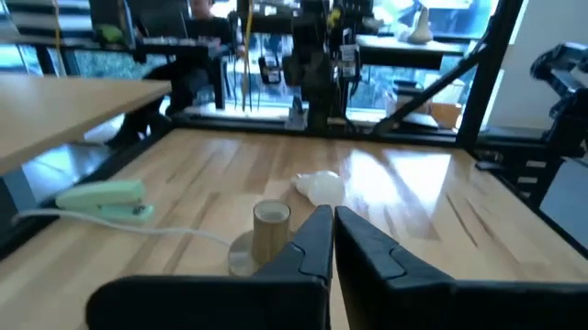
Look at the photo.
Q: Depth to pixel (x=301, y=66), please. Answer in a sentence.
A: Pixel (x=301, y=66) is at a depth of 21 in.
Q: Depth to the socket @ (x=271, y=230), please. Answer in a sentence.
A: The socket @ (x=271, y=230) is at a depth of 12 in.
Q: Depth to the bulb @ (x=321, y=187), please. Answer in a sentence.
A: The bulb @ (x=321, y=187) is at a depth of 19 in.
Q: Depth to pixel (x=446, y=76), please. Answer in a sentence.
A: Pixel (x=446, y=76) is at a depth of 27 in.
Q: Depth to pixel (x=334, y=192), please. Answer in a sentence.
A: Pixel (x=334, y=192) is at a depth of 19 in.
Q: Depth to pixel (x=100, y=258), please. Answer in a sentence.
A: Pixel (x=100, y=258) is at a depth of 14 in.
